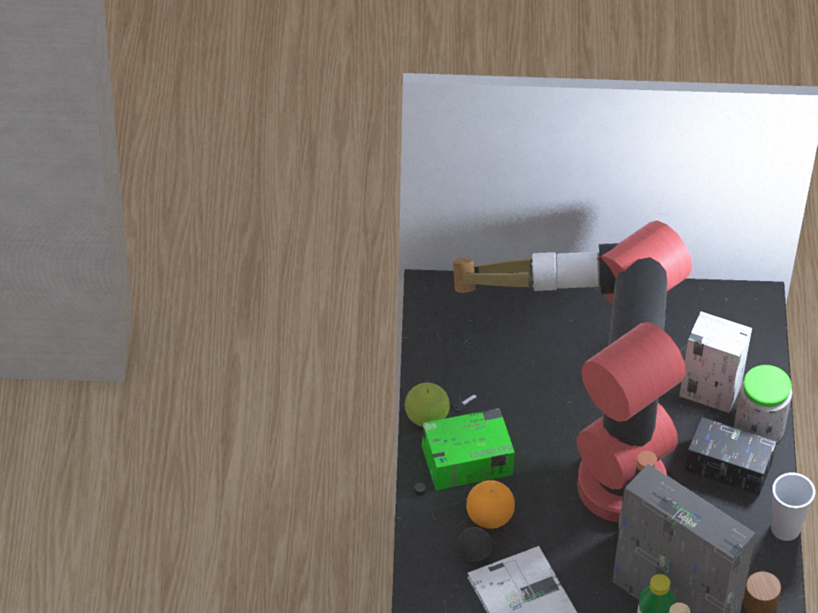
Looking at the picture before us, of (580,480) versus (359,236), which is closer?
(580,480)

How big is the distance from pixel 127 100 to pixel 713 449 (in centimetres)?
201.8

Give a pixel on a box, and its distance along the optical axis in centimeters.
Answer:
(468,449), 473.3 centimeters

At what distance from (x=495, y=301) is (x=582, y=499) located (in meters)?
0.43

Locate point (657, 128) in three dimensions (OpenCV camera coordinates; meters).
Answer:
(0.402, -0.289, 4.738)

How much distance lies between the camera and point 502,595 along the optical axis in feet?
15.17

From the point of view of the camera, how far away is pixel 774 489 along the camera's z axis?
15.263ft

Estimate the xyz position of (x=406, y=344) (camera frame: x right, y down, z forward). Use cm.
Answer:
(-0.4, 6.4, 494.3)

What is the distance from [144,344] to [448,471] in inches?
52.18

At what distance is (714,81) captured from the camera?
6363 mm

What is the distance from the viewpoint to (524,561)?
15.305 feet

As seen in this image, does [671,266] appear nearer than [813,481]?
Yes

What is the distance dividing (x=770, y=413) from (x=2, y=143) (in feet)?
4.89

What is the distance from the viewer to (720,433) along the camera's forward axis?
187.63 inches

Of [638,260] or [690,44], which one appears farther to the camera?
[690,44]

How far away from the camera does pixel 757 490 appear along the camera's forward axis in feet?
15.61

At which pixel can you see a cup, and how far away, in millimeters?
(791,505), 4714 millimeters

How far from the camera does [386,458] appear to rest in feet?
18.81

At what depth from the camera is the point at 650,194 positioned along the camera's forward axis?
4.87m
